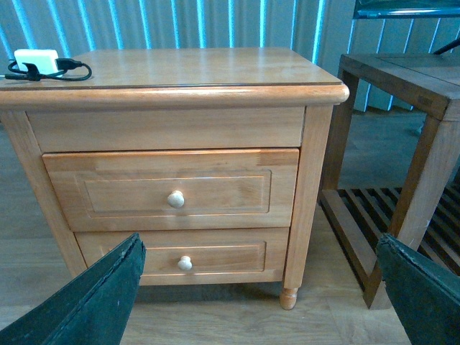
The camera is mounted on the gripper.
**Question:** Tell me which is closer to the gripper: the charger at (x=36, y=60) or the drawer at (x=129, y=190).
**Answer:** drawer

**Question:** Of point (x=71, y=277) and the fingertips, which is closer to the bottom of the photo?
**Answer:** point (x=71, y=277)

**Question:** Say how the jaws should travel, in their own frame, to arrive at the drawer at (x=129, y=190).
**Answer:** left 16.0 cm, down 16.4 cm and forward 28.5 cm

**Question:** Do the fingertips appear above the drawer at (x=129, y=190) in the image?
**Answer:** no

